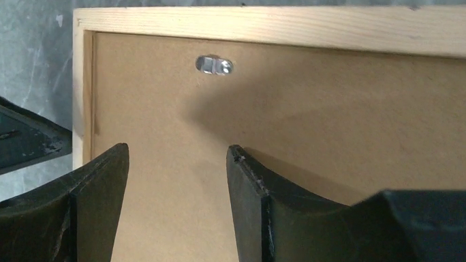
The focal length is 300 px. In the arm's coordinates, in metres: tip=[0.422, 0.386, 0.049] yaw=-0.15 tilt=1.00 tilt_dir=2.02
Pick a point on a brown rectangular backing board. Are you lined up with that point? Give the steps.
Brown rectangular backing board: at (353, 119)
Where the gripper would land if lowered vertically: (203, 144)
Error right in the image ≈ 0.073 m
Error up in the image ≈ 0.019 m
Image right, in the arm's axes = (cos(yaw), sin(yaw)) = (cos(-0.15), sin(-0.15)) = (0.989, -0.149)
Image up, in the arm's axes = (-sin(yaw), cos(yaw)) = (0.149, 0.989)
Move = error right × image right + error up × image up = 0.073 × (0.989, -0.149) + 0.019 × (0.149, 0.989) = (0.075, 0.008) m
New position = tip + move = (0.422, 0.386) + (0.075, 0.008) = (0.497, 0.394) m
Length of the move = √(0.075² + 0.008²) = 0.075 m
Lined up (within 0.02 m)? 0.075 ≥ 0.02, so no
